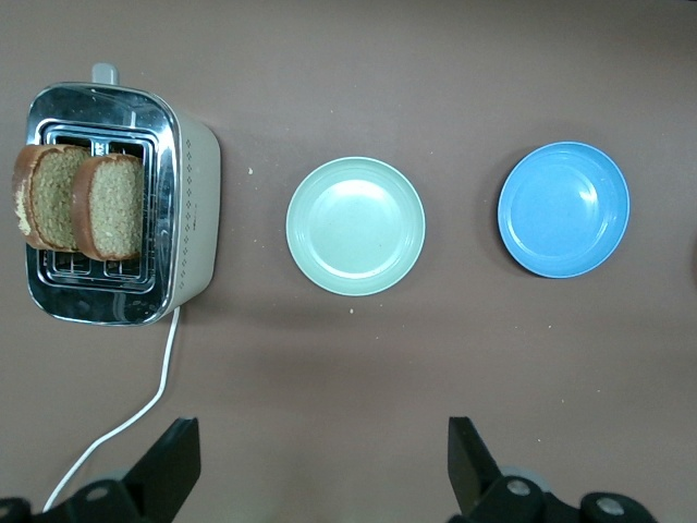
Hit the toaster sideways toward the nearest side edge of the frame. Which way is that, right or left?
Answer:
left
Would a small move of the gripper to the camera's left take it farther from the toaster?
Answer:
no
